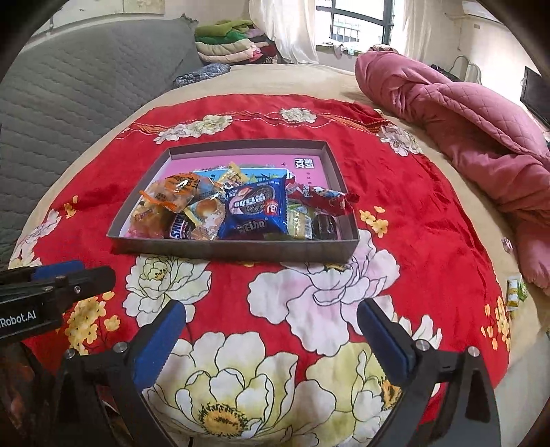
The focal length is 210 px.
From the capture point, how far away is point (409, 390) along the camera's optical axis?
4.6 centimetres

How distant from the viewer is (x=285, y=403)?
13.3 cm

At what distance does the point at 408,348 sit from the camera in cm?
6.3

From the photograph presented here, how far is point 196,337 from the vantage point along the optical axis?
0.560 ft

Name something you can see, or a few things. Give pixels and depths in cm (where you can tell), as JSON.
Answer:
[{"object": "blue cookie packet", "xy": [256, 209], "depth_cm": 20.9}, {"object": "shallow grey box", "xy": [233, 249], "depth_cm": 20.9}, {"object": "rolled pink quilt", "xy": [463, 113]}, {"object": "grey quilted headboard", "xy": [86, 86]}, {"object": "orange packet", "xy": [179, 192], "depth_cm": 22.4}, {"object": "red packet", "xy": [319, 199], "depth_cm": 23.7}]

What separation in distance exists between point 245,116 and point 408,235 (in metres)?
0.45

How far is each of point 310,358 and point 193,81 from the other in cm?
137.3

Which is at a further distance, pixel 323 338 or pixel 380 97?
pixel 380 97

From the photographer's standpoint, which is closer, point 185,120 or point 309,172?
point 309,172

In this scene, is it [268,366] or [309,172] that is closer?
[268,366]

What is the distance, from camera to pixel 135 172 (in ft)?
1.10

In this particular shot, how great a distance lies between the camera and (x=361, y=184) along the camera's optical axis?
0.30 m

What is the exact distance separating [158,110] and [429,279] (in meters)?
0.85

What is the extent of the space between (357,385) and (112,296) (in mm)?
268

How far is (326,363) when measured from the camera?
0.502 ft

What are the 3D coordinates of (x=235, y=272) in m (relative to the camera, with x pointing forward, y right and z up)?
(0.215, -0.038, -0.032)

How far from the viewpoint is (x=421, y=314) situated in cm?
16.7

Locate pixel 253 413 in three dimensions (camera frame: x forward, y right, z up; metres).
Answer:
(0.128, -0.015, -0.140)
